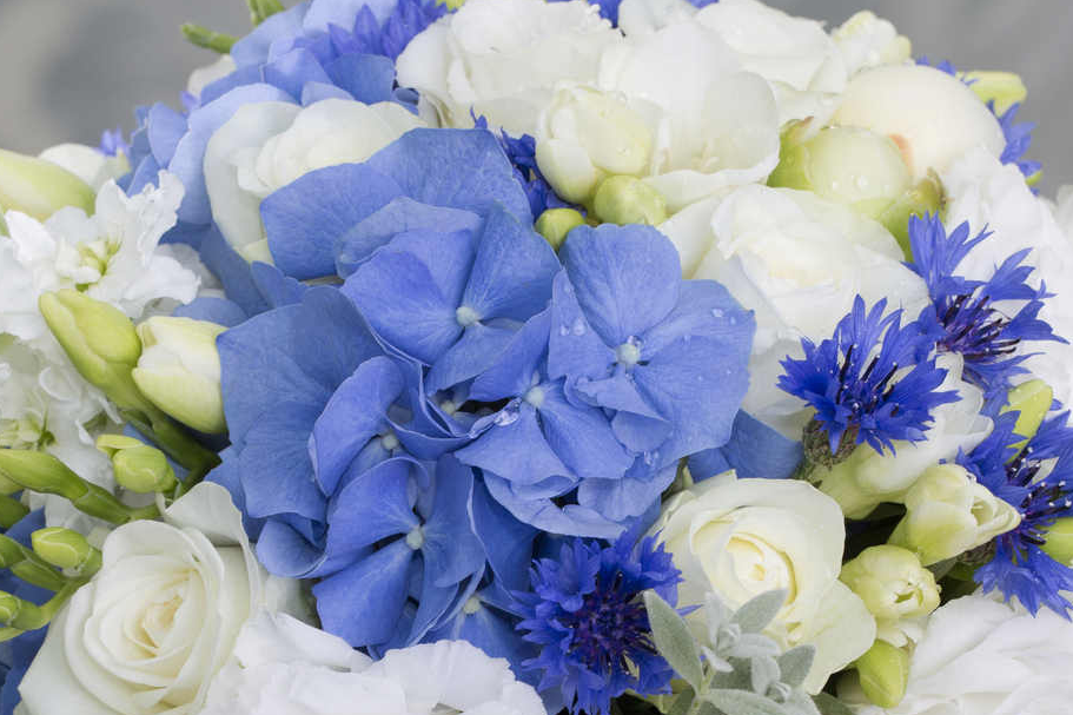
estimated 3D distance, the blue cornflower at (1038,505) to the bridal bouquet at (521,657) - 9 cm
